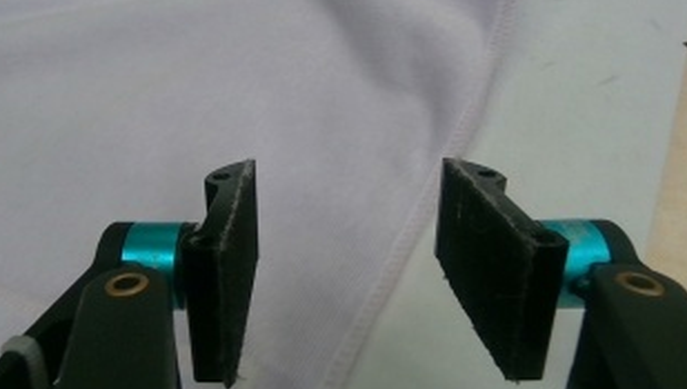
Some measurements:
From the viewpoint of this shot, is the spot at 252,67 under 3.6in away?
no
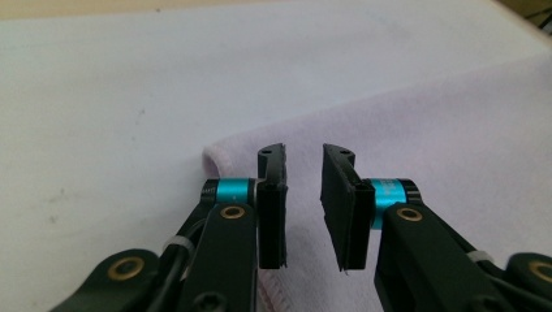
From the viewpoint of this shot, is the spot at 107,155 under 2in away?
no
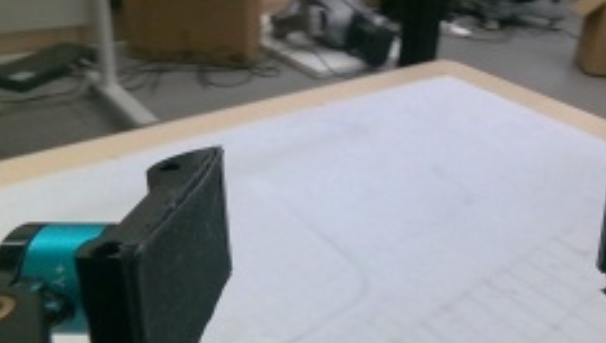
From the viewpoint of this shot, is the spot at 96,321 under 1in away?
no
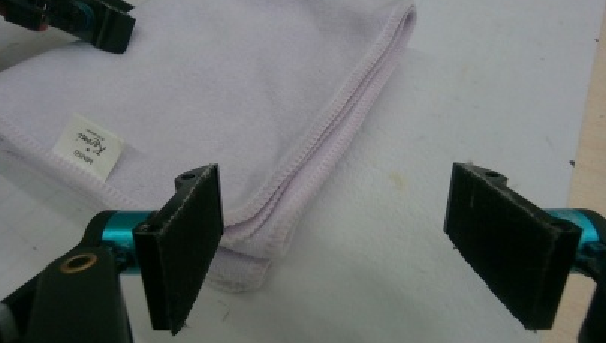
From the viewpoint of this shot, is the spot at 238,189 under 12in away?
yes
